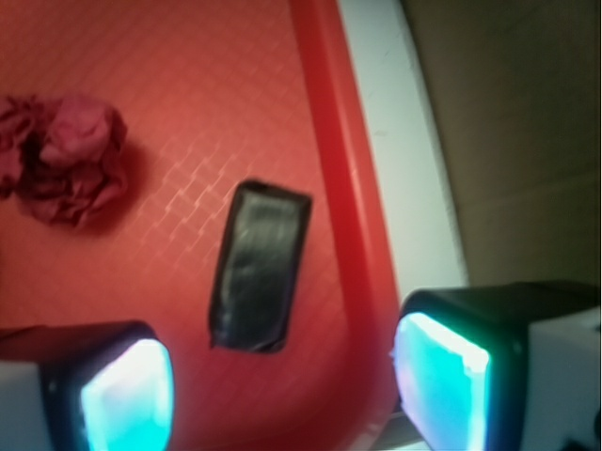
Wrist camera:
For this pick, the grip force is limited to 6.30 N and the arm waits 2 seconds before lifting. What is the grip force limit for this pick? The grip force limit is 6.30 N.
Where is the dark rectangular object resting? The dark rectangular object is lying on the textured floor of the red tray.
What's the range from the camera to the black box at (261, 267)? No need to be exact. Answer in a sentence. The range from the camera to the black box at (261, 267) is 3 inches.
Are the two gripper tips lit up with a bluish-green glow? Yes, both are glowing.
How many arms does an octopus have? An octopus has eight arms.
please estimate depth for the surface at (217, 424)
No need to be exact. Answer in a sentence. The image puts the surface at (217, 424) at a depth of 5 inches.
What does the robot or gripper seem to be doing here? It seems to be reaching into a tray to pick up a small object.
